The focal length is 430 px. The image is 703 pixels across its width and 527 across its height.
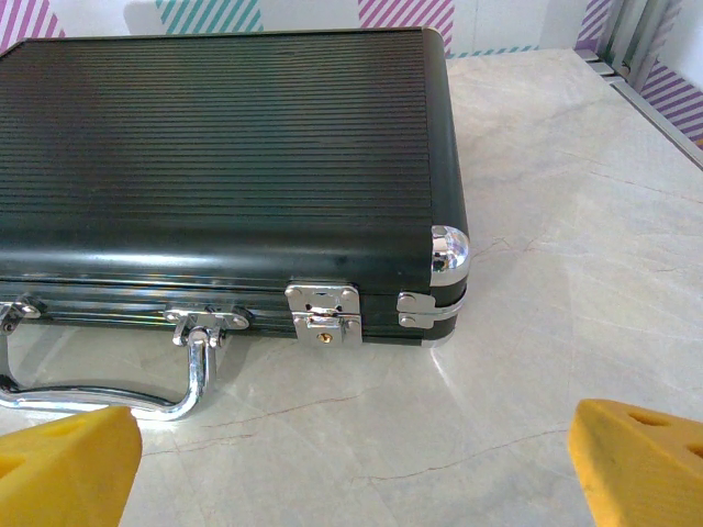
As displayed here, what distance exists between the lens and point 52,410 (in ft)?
0.589

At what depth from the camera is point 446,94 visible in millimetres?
220

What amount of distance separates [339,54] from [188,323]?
0.583 feet

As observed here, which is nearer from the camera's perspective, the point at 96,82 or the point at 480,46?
the point at 96,82

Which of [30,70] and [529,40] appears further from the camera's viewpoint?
[529,40]

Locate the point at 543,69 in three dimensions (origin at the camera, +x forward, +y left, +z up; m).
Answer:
(0.371, -0.171, 0.170)

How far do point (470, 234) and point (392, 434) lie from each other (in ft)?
0.400

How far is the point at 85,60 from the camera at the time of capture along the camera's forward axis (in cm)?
26.9

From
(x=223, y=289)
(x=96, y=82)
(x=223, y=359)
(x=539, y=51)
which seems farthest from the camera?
(x=539, y=51)

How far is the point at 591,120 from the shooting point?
1.025 feet

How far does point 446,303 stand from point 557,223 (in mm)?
123

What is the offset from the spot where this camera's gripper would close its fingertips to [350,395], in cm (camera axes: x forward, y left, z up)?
(8.8, 0.0, -2.0)

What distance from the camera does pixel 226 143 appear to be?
0.196 m

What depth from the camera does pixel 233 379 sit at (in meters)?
0.189

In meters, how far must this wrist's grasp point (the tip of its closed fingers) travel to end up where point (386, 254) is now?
0.069

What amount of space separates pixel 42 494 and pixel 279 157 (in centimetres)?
14.6

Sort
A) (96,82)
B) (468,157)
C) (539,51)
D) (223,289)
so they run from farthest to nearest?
(539,51) > (468,157) > (96,82) > (223,289)

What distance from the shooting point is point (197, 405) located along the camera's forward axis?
179 millimetres

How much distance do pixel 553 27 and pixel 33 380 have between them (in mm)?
496

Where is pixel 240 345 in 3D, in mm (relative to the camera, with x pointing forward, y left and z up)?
(200, 49, -37)

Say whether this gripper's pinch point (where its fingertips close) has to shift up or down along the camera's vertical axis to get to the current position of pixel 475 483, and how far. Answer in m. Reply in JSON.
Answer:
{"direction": "down", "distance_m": 0.044}

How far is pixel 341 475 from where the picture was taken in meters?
0.160

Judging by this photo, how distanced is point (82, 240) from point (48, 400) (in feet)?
0.236

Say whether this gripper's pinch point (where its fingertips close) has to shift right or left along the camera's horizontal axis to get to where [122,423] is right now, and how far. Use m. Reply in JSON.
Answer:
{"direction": "left", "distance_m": 0.048}

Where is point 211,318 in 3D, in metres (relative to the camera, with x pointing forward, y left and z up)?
(0.174, 0.054, -0.022)

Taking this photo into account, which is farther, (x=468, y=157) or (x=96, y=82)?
(x=468, y=157)

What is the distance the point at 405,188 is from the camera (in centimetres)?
16.7
